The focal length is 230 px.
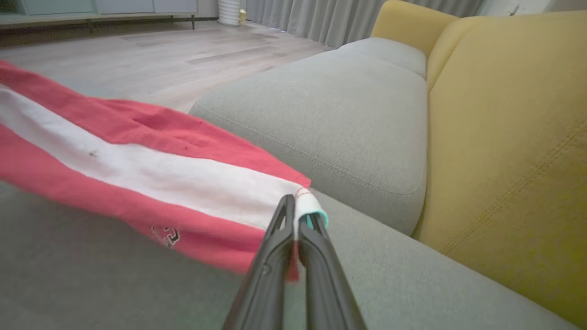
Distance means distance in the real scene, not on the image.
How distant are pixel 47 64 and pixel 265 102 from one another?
5.388 feet

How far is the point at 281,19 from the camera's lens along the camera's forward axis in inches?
132.10

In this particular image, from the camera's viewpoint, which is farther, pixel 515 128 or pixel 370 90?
pixel 370 90

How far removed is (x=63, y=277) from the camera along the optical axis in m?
0.158

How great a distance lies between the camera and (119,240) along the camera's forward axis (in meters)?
0.188

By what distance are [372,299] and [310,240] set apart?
6.48 inches

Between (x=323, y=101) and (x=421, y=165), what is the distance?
0.874 feet

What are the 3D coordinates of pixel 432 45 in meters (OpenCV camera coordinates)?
(1.273, -1.267, 2.026)

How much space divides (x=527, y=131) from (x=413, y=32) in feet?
7.905

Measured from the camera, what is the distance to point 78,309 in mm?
146

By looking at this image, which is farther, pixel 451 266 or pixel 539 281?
pixel 539 281

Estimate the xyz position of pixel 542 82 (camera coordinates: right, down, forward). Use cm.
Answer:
(33.1, -13.4, 28.2)

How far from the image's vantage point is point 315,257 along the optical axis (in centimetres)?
6.9

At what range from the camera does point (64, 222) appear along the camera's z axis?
19.0 cm

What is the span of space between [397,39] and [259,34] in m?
1.714

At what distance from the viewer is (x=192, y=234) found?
11.8 cm

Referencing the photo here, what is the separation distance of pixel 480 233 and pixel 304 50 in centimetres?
293.7

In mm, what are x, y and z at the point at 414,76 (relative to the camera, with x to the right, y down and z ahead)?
(581, -516, 1078)

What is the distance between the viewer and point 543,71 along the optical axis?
0.292 m

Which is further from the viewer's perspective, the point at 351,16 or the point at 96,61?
the point at 351,16

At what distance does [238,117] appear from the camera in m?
0.478

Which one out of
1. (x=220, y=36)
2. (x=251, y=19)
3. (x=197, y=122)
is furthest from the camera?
(x=251, y=19)

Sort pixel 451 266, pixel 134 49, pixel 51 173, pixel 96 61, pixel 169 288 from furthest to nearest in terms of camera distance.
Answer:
pixel 134 49, pixel 96 61, pixel 451 266, pixel 169 288, pixel 51 173
